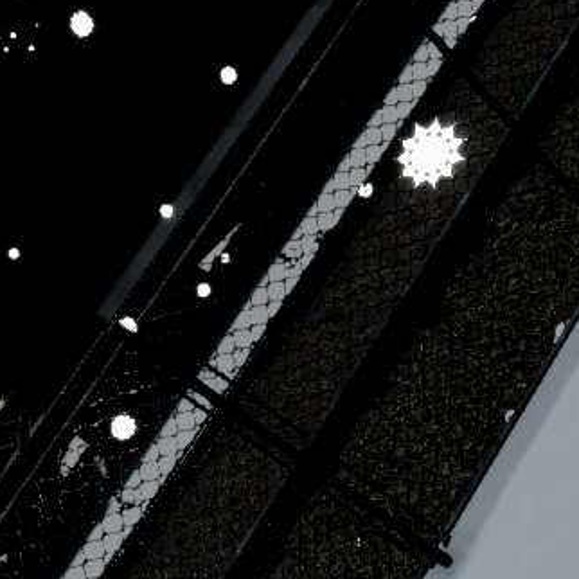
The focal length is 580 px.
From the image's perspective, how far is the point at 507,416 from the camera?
3513mm

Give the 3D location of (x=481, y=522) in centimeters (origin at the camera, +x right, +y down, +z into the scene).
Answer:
(103, 129, 318)

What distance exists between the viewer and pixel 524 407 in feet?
11.1

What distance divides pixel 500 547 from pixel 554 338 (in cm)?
123

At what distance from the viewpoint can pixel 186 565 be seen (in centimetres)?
486

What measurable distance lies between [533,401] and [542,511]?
67 cm

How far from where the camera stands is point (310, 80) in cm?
284

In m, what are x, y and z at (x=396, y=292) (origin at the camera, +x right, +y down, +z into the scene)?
(0.89, 0.06, 5.25)

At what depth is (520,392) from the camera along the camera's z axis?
3571 mm

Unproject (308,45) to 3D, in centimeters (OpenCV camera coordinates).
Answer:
(17, -333, 871)

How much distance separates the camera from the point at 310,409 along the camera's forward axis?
5048mm

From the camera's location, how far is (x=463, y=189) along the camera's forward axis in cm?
557

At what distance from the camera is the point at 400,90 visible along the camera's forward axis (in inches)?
354

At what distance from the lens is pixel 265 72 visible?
857 cm

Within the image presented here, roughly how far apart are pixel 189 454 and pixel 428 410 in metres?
2.95
